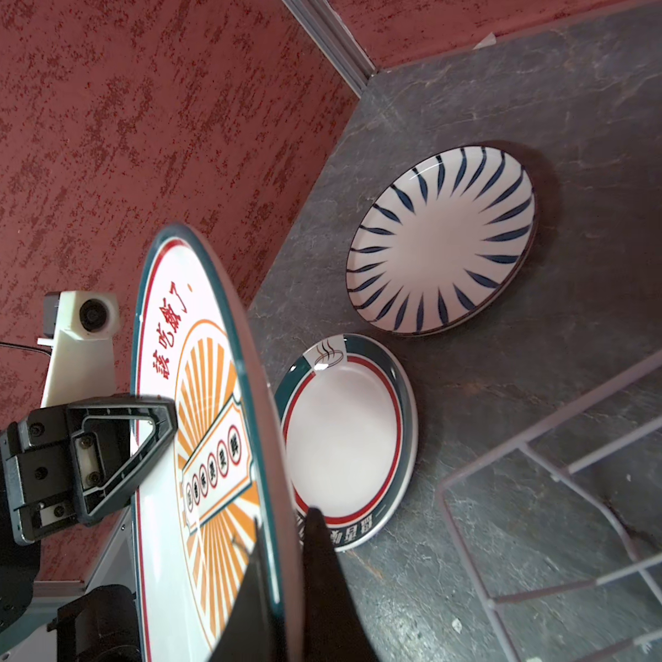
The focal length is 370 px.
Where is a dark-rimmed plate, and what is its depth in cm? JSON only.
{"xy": [346, 442], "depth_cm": 37.6}
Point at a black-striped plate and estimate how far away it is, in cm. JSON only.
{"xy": [440, 240], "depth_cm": 38.3}
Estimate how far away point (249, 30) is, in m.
0.55
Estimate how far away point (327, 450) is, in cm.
38.9
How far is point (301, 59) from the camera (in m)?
0.60
